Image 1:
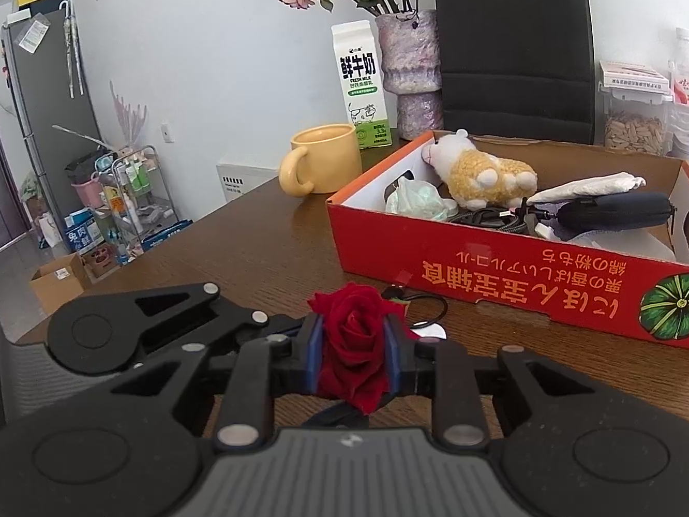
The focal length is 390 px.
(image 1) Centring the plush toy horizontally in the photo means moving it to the left.
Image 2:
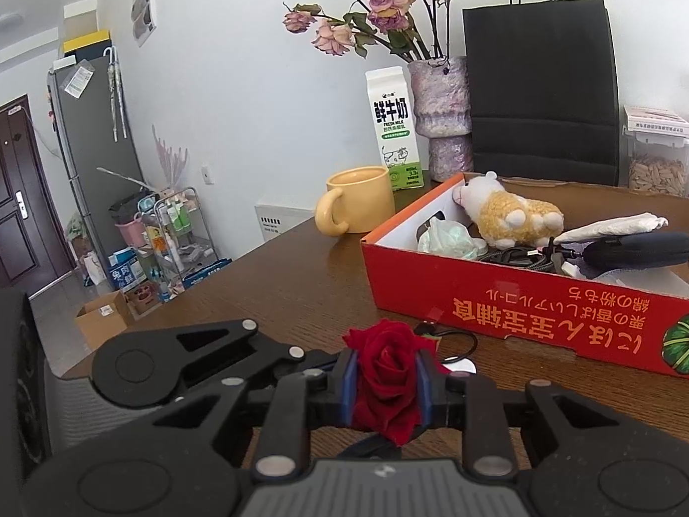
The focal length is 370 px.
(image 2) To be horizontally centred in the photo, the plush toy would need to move left.
